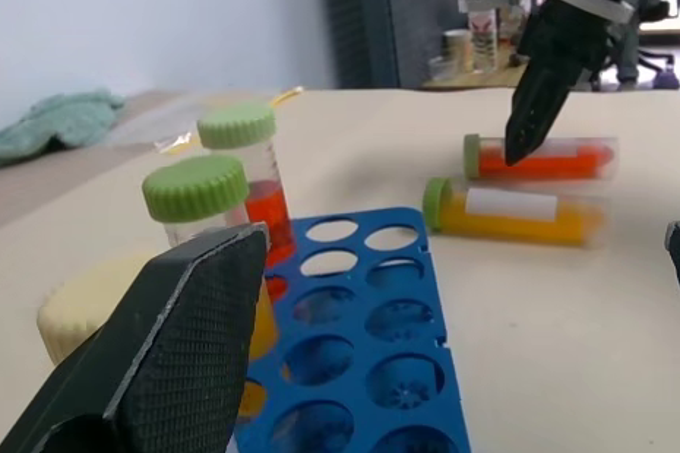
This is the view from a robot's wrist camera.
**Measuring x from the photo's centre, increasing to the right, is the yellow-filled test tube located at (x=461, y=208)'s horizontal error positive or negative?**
positive

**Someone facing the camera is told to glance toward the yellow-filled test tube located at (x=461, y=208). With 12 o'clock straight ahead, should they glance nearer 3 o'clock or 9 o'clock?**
9 o'clock

